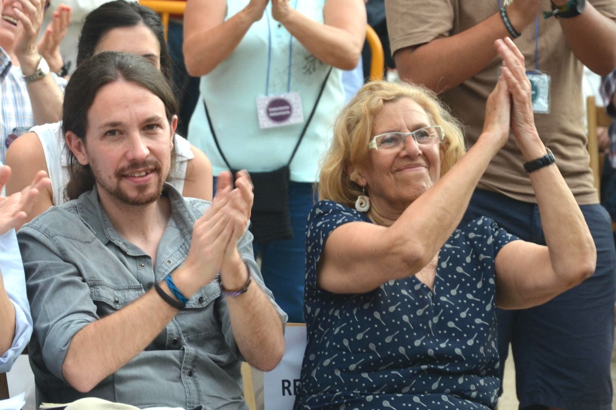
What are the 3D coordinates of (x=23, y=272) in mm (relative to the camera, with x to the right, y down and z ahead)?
(-709, 170, 4316)

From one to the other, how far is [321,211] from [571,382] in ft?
3.52

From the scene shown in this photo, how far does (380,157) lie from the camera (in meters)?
5.16

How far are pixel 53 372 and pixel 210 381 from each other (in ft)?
1.78

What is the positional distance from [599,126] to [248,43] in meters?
3.53

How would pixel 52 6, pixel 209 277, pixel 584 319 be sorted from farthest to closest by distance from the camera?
1. pixel 52 6
2. pixel 584 319
3. pixel 209 277

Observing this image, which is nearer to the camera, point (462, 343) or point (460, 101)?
point (462, 343)

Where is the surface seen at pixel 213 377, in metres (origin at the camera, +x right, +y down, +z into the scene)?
(-0.26, 0.47, 4.69)

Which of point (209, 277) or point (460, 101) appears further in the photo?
point (460, 101)

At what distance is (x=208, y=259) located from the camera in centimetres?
427

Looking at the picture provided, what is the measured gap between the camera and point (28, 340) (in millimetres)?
4145

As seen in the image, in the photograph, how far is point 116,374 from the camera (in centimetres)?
439

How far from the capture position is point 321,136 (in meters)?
7.04

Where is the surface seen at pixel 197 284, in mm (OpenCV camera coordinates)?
(-272, 195, 4254)

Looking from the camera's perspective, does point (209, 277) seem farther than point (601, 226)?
No

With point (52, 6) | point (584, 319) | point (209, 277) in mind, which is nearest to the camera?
point (209, 277)

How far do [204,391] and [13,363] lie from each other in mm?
511

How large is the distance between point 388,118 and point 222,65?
1790 millimetres

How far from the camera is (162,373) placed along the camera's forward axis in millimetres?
4496

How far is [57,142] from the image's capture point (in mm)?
5891

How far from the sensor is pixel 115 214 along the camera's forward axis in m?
4.86

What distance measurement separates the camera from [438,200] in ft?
15.0

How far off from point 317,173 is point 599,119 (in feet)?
12.9
